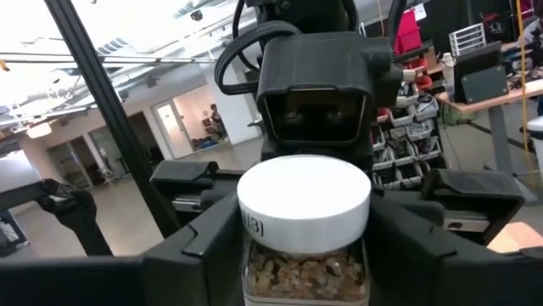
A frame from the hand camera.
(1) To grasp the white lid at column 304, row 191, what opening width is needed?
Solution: ~0.038 m
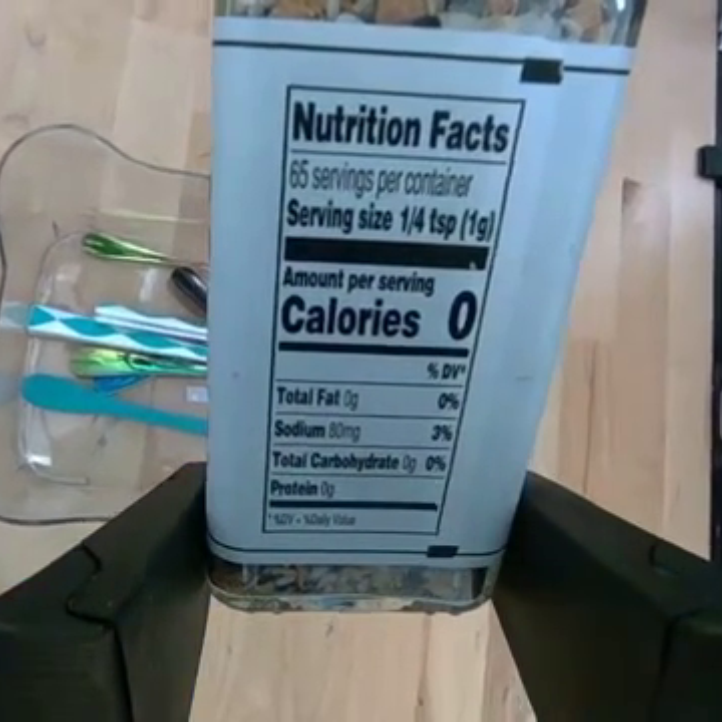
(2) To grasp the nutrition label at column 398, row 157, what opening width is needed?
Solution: ~0.023 m
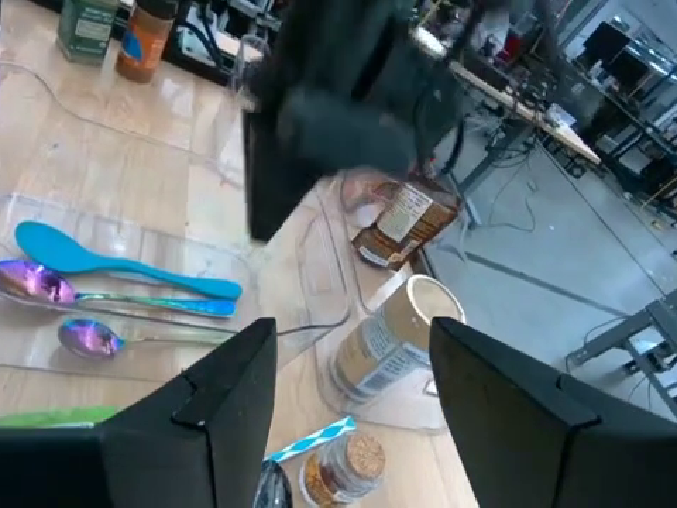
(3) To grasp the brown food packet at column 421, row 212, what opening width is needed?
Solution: ~0.062 m
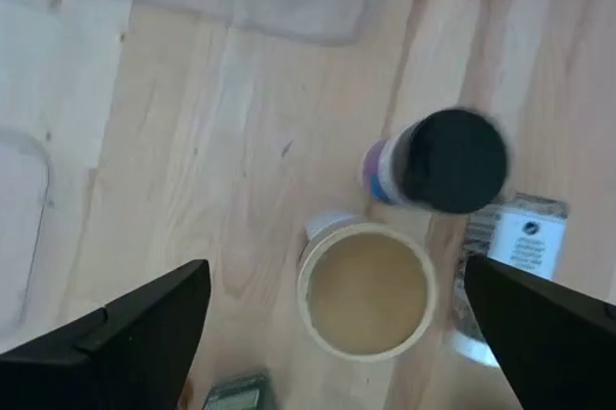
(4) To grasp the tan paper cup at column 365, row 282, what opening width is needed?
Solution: ~0.056 m
